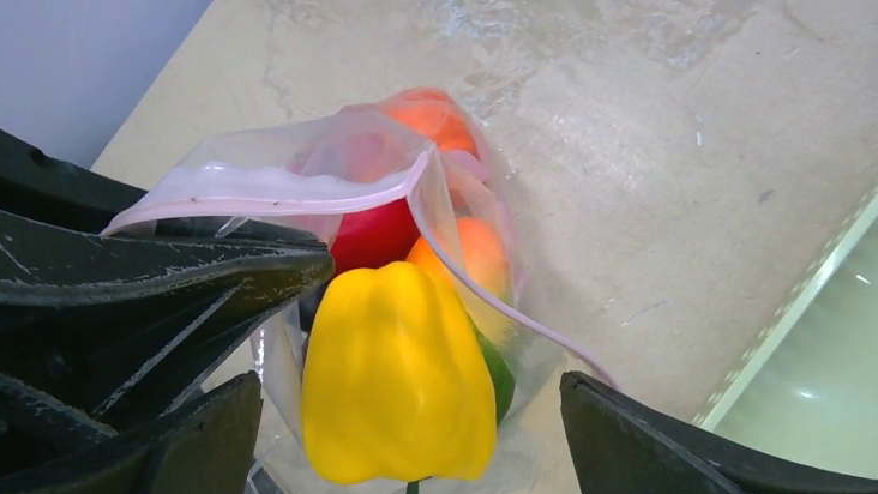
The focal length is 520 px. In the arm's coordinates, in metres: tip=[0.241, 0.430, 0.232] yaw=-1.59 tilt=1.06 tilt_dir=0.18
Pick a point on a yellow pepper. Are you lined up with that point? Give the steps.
Yellow pepper: at (398, 396)
Where the gripper would land, going straight down: (448, 390)
Error right in the image ≈ -0.014 m
Error up in the image ≈ -0.001 m
Image right, in the arm's axes = (cos(yaw), sin(yaw)) = (cos(-1.59), sin(-1.59)) = (-0.019, -1.000)
Image up, in the arm's axes = (-sin(yaw), cos(yaw)) = (1.000, -0.019)
Move = error right × image right + error up × image up = -0.014 × (-0.019, -1.000) + (-0.001) × (1.000, -0.019) = (-0.001, 0.014) m
Target = tip + move = (0.241, 0.430) + (-0.001, 0.014) = (0.240, 0.444) m
Distance to move = √((-0.001)² + 0.014²) = 0.014 m
Lined up (within 0.02 m)? 0.014 < 0.02, so yes
